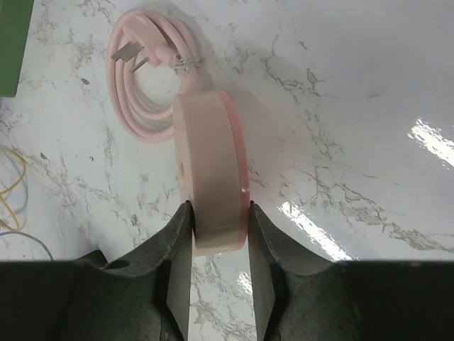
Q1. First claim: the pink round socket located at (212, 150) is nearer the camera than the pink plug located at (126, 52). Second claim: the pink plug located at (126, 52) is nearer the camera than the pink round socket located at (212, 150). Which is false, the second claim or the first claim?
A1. The second claim

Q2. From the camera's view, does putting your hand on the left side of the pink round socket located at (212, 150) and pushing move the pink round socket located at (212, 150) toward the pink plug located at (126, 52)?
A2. No

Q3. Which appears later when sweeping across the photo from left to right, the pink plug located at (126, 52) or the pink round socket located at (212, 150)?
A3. The pink round socket

